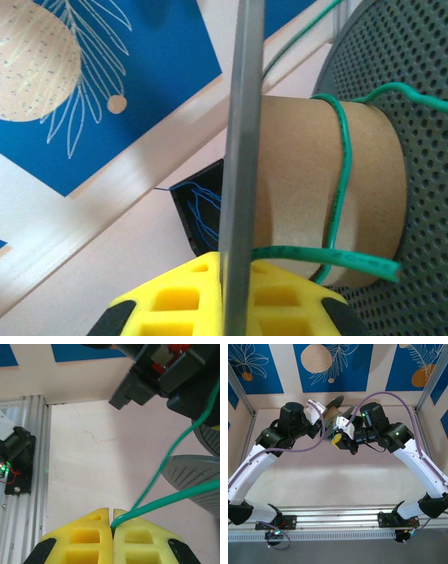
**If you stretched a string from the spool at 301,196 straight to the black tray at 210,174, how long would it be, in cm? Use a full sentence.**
Taking depth into account, the spool at 301,196 and the black tray at 210,174 are 44.3 centimetres apart.

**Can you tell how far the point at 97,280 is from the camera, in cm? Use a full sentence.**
Relative to the camera, the point at 97,280 sits at a depth of 54.7 centimetres.

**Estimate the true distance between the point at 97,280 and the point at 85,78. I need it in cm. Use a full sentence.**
The 3D distance between the point at 97,280 and the point at 85,78 comes to 38.7 centimetres.

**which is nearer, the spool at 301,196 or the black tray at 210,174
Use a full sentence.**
Between the black tray at 210,174 and the spool at 301,196, the nearer to the camera turns out to be the spool.

